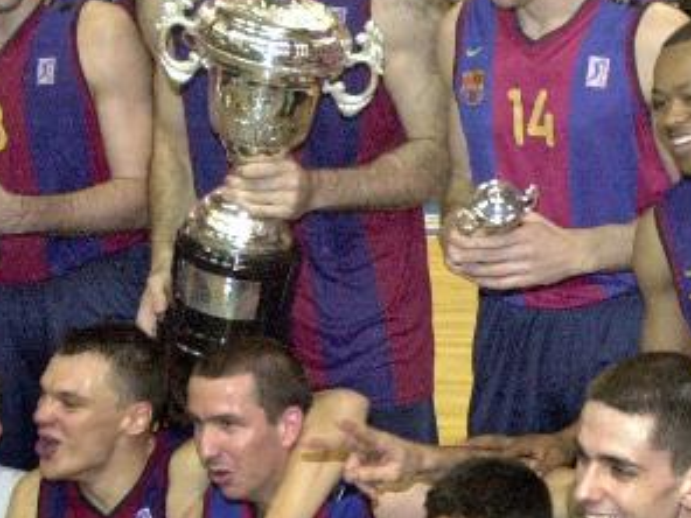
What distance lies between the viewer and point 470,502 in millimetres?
3621

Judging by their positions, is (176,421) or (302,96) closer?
(302,96)

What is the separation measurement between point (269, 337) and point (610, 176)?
750mm

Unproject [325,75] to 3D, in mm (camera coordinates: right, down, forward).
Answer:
(-36, -332, 3785)

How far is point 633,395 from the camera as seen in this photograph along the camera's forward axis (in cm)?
347

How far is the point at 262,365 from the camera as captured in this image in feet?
13.4

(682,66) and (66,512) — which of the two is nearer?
(682,66)

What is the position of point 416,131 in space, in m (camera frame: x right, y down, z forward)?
(0.15, -0.26, 4.29)

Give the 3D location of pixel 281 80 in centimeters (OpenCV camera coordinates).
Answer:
(-11, -32, 373)

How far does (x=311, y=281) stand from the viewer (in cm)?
449

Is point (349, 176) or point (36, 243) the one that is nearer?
point (349, 176)

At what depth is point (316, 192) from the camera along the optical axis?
385cm

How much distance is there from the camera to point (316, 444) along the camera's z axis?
3.98m

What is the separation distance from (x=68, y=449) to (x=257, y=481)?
48 centimetres

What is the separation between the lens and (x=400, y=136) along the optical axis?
439 centimetres

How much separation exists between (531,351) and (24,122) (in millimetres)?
1264

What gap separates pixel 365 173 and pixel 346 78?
35cm

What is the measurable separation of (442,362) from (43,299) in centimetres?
417

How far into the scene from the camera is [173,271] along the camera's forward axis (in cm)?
397

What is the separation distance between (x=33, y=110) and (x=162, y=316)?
0.73 metres

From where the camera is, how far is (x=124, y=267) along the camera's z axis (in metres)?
4.87
